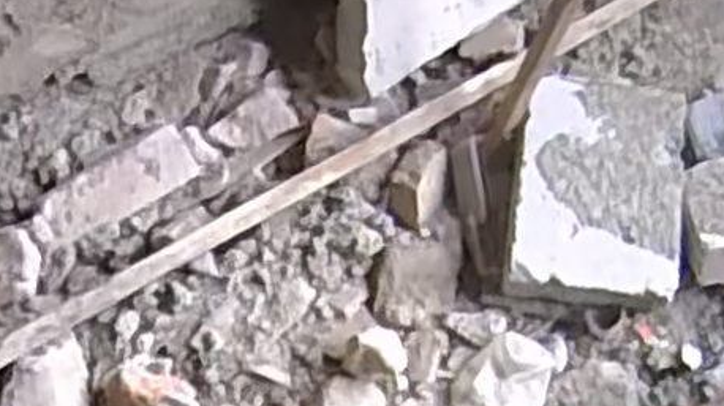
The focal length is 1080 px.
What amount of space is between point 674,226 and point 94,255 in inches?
27.16

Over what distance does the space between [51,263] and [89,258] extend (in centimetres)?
4.4

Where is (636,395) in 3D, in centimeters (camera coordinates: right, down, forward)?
(31.4, 22.1, 123.3)

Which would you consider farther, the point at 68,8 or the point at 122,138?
the point at 122,138

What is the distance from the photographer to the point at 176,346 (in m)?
1.262

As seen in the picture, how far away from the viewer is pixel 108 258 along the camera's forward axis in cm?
130.4

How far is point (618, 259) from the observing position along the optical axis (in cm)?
125.1

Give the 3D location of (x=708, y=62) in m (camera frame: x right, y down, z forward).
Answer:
(0.470, -0.190, 1.459)

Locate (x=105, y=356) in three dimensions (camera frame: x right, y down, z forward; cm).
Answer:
(-30.1, 17.9, 127.2)

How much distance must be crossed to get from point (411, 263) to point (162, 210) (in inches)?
12.30

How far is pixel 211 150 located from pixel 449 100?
12.05 inches

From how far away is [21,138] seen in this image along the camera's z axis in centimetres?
132.1

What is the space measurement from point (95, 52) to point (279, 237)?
31.2 cm

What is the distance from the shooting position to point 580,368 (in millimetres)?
1263

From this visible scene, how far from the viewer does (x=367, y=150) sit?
4.322 feet

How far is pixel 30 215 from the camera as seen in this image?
1300 millimetres

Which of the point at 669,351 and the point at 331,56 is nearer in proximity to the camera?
the point at 669,351

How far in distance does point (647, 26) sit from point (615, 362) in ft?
1.551

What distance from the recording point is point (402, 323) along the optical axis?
1292mm

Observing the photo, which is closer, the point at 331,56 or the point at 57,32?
the point at 57,32

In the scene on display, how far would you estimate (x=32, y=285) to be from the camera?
4.185 feet
